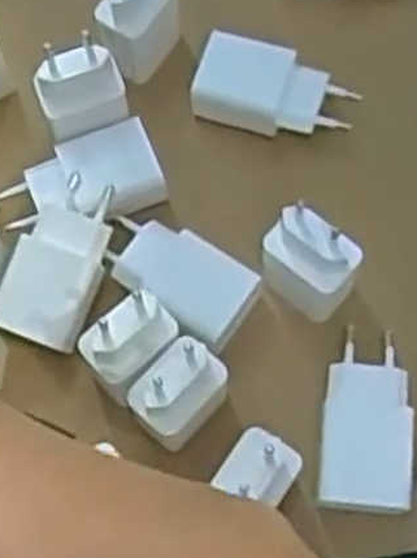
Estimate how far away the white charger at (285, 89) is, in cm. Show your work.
Edge pixels: (199, 60), (360, 99)
True size ~ 8.2 cm
Apparent size = sqrt((360 - 199)**2 + (99 - 60)**2) = 166 px
Focal length ~ 1010 px
Distance = focal length * true size / apparent size = 1010 * 8.2 / 166 = 49.9 cm
